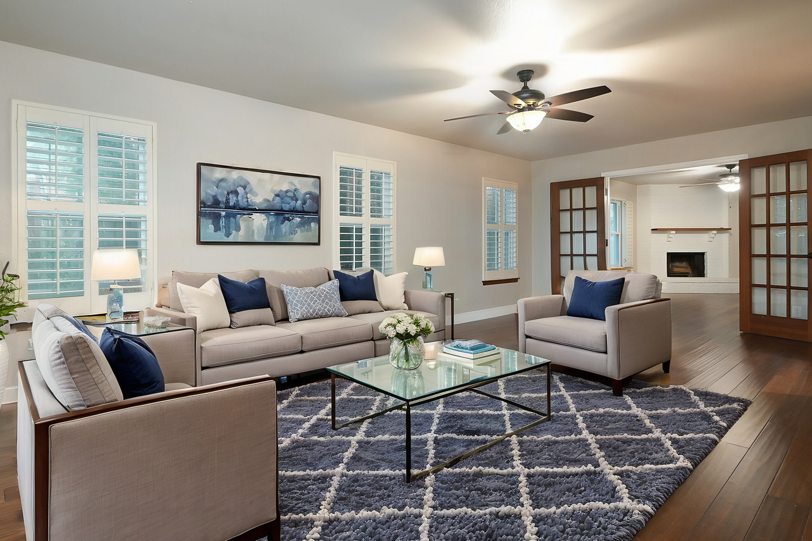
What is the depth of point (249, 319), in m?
3.91
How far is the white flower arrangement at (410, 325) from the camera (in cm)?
292.6
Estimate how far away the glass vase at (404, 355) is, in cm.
296.3
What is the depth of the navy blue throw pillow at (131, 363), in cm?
175.5
